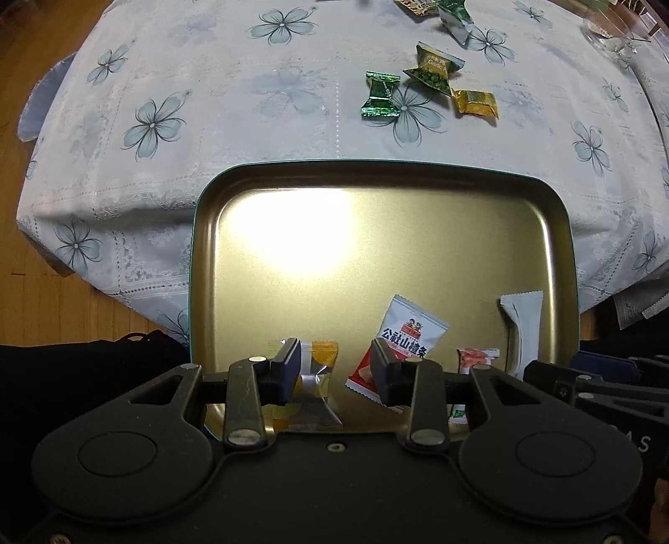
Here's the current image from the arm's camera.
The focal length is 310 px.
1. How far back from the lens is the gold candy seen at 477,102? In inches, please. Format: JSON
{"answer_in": 10}
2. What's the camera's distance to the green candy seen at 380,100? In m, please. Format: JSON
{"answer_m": 0.24}
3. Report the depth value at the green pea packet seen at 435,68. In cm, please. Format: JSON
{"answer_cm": 24}
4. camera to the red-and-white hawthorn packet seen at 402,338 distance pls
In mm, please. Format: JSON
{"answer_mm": 223}
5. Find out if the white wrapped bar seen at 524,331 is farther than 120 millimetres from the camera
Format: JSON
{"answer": true}
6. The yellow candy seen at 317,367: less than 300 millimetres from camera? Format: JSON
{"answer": true}
